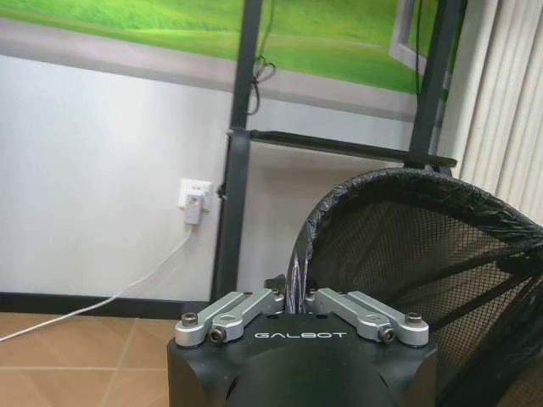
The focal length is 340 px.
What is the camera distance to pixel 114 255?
3.170 feet

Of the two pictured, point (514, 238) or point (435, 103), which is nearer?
point (514, 238)

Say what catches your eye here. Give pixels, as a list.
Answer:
- white cable (98, 305)
- mesh wall (408, 247)

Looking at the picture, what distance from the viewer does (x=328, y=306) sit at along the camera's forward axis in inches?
6.64

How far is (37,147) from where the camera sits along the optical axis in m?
0.88

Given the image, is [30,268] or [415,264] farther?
[30,268]

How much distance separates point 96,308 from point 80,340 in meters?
0.12

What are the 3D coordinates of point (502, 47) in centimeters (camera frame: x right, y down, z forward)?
(62.2, -43.6, 89.2)

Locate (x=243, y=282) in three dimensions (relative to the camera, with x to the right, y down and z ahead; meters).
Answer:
(-0.088, 0.233, 1.043)

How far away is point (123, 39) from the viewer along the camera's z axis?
862mm

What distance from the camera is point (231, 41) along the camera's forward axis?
90.8 centimetres

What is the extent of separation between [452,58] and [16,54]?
120.6 cm

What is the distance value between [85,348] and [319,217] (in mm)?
871

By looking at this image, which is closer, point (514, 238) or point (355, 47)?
point (514, 238)

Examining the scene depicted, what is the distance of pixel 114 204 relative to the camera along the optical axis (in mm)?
939

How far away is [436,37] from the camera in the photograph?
893mm

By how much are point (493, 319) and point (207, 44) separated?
0.90 metres

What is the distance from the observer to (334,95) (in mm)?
984
